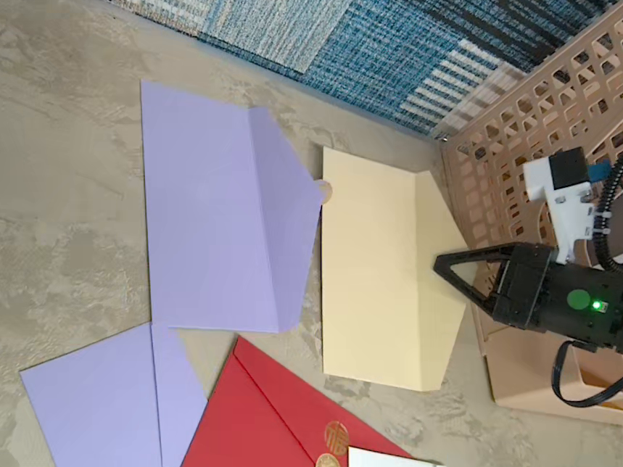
Is the purple envelope near [232, 195] too wide to fit between gripper fingers opened all the way to 3 inches? True or false?
Answer: True.
From the cream envelope near [392, 310], is the red envelope near [257, 449] down or up in the frame?
Answer: Down.
Tell me whether the cream envelope near [392, 310] needs to go down or up in the image to reach the purple envelope near [232, 195].
Answer: Up.
